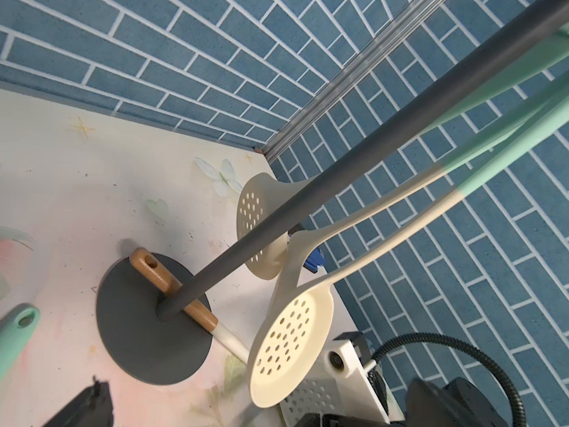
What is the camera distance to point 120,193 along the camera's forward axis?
0.380 meters

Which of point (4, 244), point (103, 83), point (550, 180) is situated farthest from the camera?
point (550, 180)

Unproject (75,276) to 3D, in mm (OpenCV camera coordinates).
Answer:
(-206, 57, 292)

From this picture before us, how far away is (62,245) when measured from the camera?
11.67 inches

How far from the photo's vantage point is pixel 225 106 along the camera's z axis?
0.606 m

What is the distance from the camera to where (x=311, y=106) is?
29.07 inches

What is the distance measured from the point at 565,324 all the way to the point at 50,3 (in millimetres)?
852

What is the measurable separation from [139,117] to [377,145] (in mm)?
443

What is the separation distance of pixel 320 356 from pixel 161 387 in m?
0.167

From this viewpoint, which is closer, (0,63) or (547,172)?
(0,63)

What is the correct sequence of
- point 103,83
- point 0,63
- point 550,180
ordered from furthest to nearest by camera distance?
point 550,180
point 103,83
point 0,63

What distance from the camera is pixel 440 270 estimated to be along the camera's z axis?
2.155 feet

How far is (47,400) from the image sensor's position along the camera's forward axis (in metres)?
0.231

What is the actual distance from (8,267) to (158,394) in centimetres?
17.4

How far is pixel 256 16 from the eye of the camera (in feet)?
1.528

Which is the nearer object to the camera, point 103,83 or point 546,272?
point 103,83

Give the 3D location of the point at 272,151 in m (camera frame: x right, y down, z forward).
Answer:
(-0.037, -0.145, 0.794)

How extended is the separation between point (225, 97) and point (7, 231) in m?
0.409

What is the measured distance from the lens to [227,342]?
14.99 inches

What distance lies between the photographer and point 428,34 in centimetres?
63.6

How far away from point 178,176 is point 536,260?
621mm

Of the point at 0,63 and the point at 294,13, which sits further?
the point at 294,13

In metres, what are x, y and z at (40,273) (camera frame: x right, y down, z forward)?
(-0.224, 0.051, 0.269)
